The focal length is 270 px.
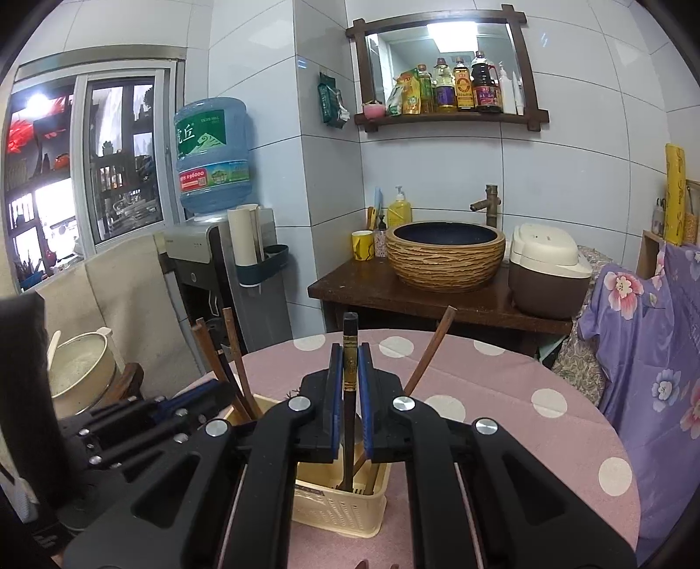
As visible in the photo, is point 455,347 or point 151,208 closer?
point 455,347

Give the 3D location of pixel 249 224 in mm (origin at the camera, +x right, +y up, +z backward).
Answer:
(-276, 161, -693)

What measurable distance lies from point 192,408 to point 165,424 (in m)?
0.023

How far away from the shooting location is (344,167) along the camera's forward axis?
97.1 centimetres

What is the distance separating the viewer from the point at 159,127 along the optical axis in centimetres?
71.5

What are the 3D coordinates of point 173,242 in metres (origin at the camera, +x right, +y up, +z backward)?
(-0.605, 0.139, -0.773)

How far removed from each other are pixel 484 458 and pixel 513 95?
1.049m

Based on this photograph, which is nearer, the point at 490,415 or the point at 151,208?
the point at 490,415

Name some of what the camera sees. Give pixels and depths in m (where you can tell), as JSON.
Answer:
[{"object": "holder", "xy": [337, 503], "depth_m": 0.146}, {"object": "gold band", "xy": [350, 350]}, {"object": "floral purple cover", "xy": [647, 332]}]

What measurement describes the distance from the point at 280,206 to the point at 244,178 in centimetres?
15.7

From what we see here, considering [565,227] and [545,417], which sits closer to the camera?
[545,417]

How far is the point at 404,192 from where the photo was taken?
41.30 inches

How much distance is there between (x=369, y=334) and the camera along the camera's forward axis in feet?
1.875

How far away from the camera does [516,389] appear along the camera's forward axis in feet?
1.184

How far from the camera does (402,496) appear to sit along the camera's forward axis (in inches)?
9.35

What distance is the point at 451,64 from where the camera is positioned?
2.296ft

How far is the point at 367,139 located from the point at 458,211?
482mm

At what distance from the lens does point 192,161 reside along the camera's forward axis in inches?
26.07
